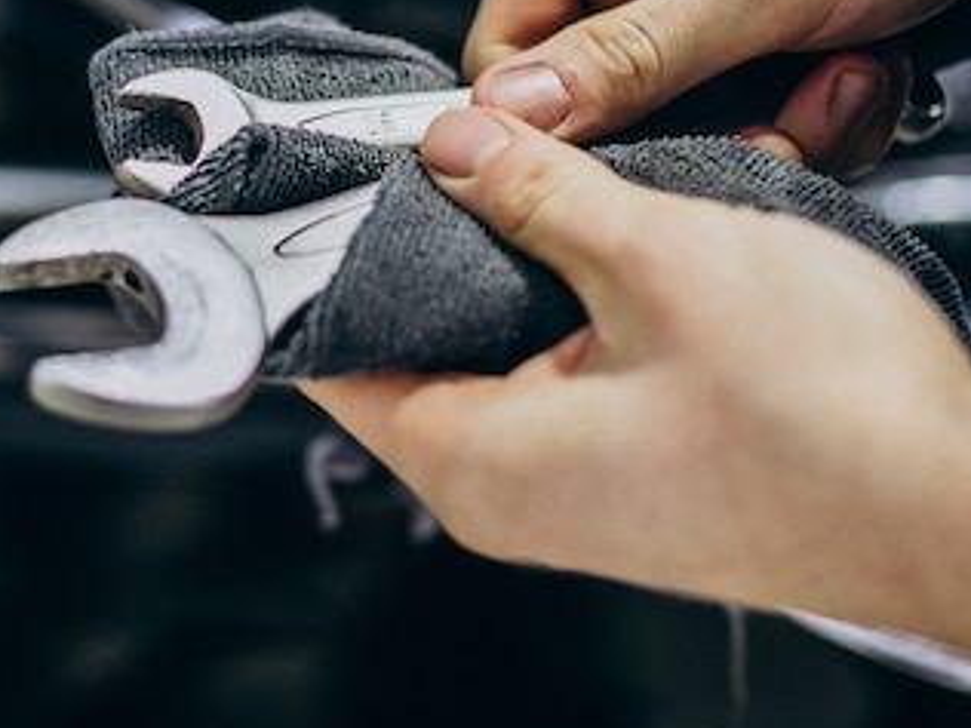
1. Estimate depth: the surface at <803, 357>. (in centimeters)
53 centimetres
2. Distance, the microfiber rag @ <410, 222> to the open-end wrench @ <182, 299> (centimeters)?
6 centimetres
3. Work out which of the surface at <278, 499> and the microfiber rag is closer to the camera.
the microfiber rag
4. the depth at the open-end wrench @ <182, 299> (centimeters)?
56 centimetres
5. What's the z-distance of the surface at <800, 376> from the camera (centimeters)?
53 centimetres
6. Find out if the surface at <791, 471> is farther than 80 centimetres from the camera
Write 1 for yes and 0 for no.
0
